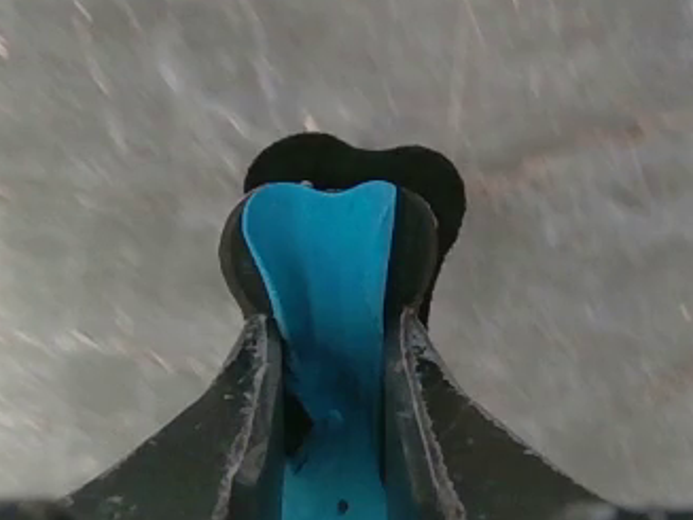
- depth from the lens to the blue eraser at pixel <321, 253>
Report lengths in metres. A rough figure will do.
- Estimated at 0.13 metres.
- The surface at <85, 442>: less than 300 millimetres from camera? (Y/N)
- Y
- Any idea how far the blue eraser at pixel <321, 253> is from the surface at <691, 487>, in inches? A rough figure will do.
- Somewhere around 5 inches.
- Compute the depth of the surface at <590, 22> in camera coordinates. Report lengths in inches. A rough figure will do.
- I'd say 8 inches.
